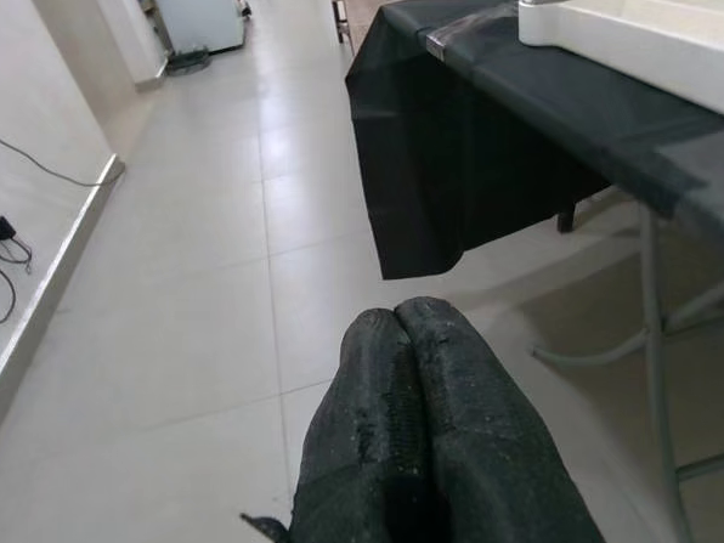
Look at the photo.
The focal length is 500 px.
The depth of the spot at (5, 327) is 1.22 m.
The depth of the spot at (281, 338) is 1.19 m.
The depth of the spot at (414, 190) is 0.87 m.
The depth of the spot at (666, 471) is 0.74 m.
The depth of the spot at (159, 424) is 1.06 m.
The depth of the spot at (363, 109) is 0.80 m.
